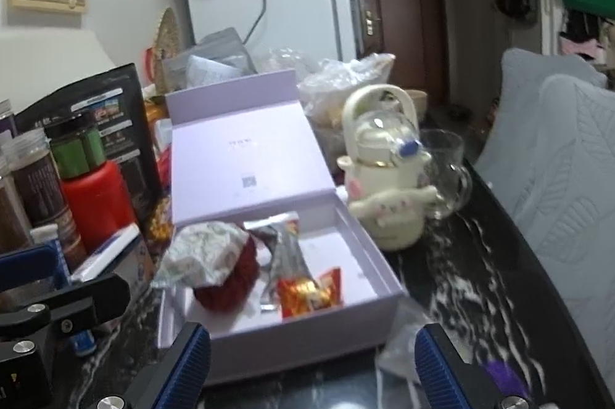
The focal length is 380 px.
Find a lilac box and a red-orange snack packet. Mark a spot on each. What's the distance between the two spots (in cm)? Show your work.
Lilac box: at (247, 158), depth ≈ 54.6 cm
Red-orange snack packet: at (301, 294), depth ≈ 37.0 cm
Gap across the image ≈ 18.8 cm
Depth gap = 54.6 − 37.0 = 17.6 cm
Total distance = √(gap across the image² + depth gap²) = √(18.8² + 17.6²) = 25.8 cm
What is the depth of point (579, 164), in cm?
46.4
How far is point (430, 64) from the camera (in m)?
3.647
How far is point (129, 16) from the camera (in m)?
0.826
